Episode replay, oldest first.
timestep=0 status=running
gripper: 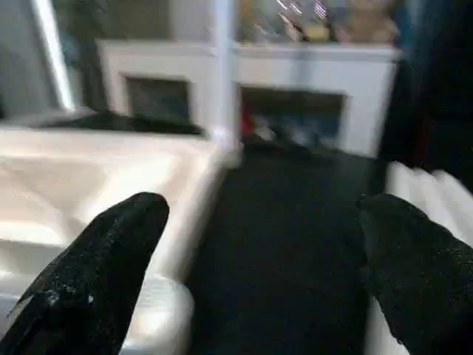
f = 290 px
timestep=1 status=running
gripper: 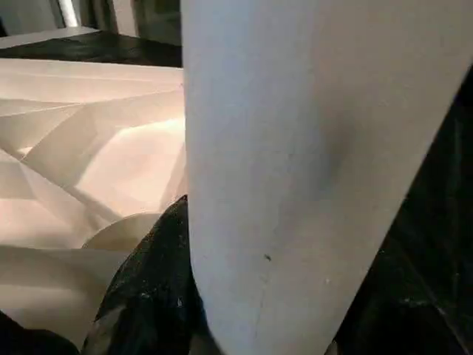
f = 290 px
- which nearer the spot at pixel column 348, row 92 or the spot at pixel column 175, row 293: the spot at pixel column 348, row 92
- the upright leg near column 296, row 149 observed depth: 4.5 cm
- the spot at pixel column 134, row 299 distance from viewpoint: 6.6 cm
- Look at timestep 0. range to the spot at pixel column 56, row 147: 57.2 cm
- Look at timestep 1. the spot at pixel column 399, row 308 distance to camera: 6.3 cm
